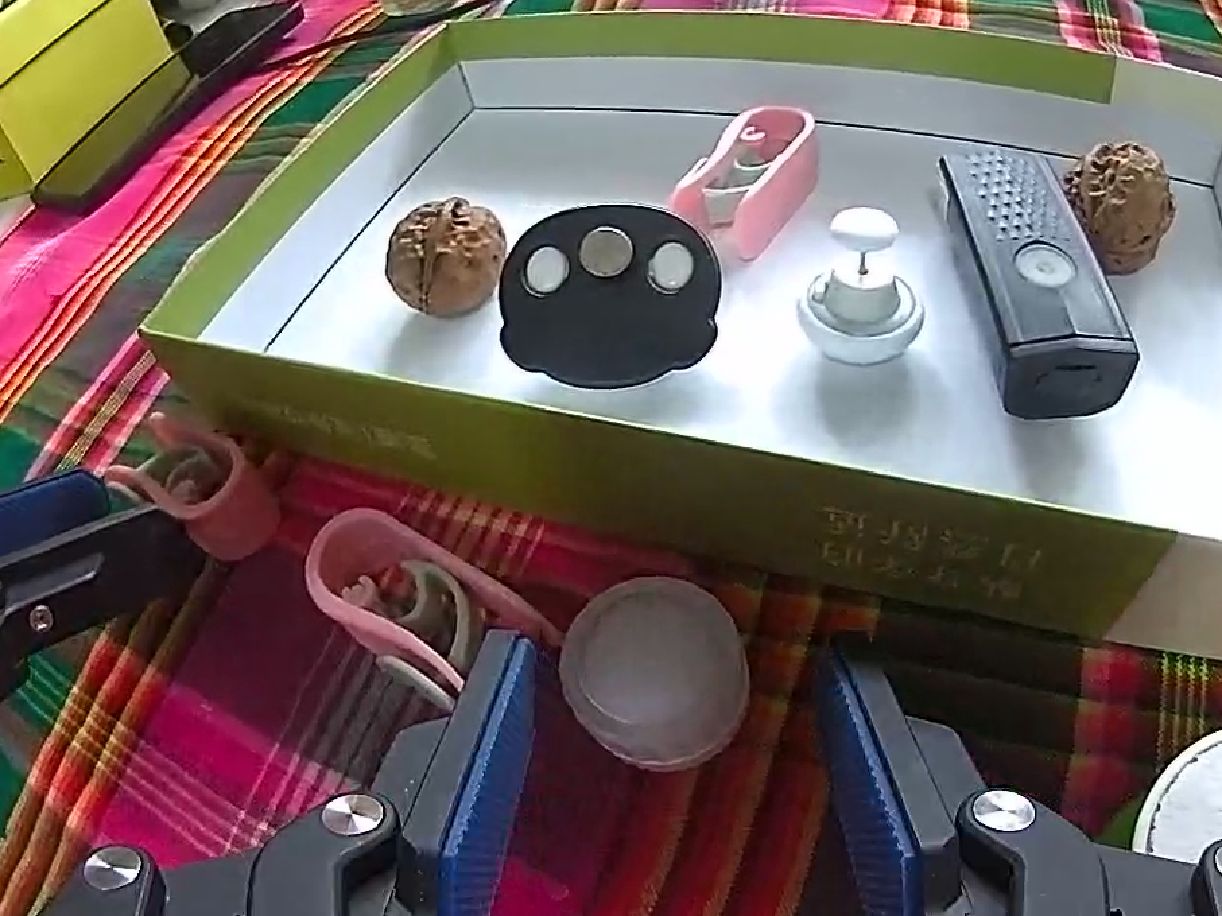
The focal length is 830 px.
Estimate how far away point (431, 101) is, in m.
0.24
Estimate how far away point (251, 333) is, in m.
0.19
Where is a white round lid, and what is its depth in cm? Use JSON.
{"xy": [655, 664], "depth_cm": 11.8}
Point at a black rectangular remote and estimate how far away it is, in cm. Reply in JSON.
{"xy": [1066, 354], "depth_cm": 13.6}
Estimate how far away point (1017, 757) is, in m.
0.12
